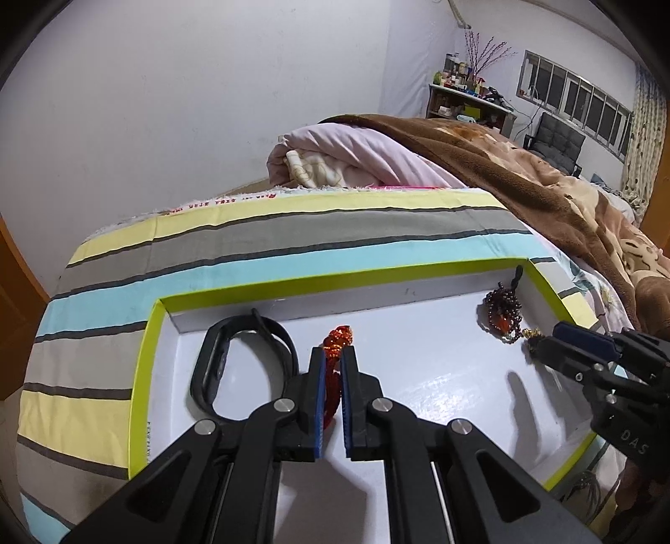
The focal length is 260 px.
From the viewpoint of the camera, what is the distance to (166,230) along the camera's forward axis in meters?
0.214

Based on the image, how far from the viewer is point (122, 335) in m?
0.137

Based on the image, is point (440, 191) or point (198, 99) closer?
point (440, 191)

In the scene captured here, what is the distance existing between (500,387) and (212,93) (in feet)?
3.895

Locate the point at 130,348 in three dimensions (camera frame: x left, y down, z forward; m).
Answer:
(0.136, 0.041, 0.131)

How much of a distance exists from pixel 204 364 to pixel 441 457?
0.112 m

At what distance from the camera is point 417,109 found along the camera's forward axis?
1.652 meters

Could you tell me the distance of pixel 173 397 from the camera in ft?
0.377

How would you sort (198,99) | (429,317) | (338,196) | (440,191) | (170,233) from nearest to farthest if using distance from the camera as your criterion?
(429,317)
(170,233)
(338,196)
(440,191)
(198,99)

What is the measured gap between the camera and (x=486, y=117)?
1.532 m

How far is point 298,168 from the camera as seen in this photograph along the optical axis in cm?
49.3

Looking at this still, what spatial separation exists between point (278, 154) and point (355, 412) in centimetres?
58.4

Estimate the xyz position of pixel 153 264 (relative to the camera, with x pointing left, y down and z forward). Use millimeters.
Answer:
(154, -20, 183)

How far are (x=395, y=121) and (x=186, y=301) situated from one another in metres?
0.584

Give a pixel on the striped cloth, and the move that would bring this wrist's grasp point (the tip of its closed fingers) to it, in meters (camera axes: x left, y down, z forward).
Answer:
(293, 234), offset (0.032, -0.080, 0.084)

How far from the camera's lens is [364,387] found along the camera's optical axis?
0.089 meters

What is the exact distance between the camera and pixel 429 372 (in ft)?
0.451

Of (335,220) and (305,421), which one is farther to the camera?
(335,220)

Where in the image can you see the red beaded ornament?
(337, 341)
